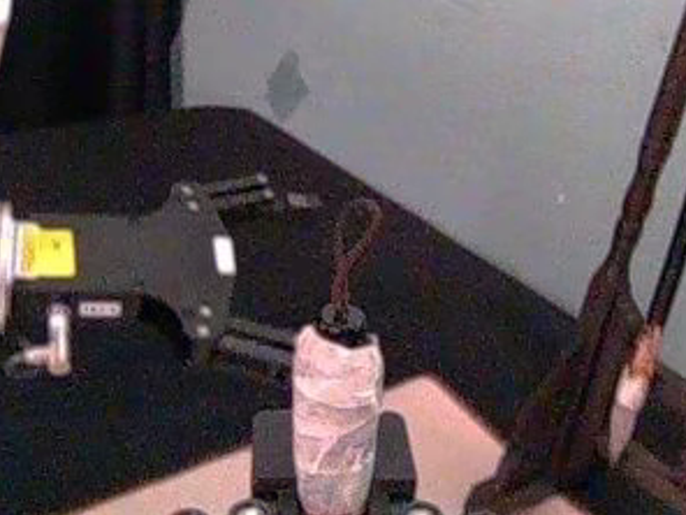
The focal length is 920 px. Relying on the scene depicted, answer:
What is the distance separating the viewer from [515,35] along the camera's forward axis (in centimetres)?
65.1

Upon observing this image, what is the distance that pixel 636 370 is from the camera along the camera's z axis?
16.54 inches

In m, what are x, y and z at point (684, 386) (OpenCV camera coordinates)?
(0.151, 0.056, 0.423)

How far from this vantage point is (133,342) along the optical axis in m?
0.58

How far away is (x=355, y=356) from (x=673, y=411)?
0.36m

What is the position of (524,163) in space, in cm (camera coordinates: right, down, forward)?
(13.3, -7.0, 67.8)

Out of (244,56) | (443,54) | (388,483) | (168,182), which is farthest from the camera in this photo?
(244,56)

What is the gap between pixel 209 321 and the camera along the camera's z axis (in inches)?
15.50

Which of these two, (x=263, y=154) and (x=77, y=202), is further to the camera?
(x=263, y=154)

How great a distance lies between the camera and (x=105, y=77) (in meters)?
1.00

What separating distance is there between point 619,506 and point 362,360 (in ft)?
1.34

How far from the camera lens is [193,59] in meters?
1.02

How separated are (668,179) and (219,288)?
12.77 inches

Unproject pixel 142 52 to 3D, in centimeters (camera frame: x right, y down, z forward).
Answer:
(-22.4, -22.9, 99.2)

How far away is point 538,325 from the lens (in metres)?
0.66

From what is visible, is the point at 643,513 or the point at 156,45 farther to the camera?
the point at 156,45

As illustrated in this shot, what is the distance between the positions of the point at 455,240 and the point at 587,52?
0.669ft

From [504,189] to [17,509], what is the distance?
0.41 m

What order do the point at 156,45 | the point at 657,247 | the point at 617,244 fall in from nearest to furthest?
the point at 617,244, the point at 657,247, the point at 156,45

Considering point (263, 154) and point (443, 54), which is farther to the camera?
point (263, 154)

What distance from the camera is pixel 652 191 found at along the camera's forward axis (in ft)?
1.35

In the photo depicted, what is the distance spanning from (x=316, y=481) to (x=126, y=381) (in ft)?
1.38

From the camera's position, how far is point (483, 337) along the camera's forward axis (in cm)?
63.4
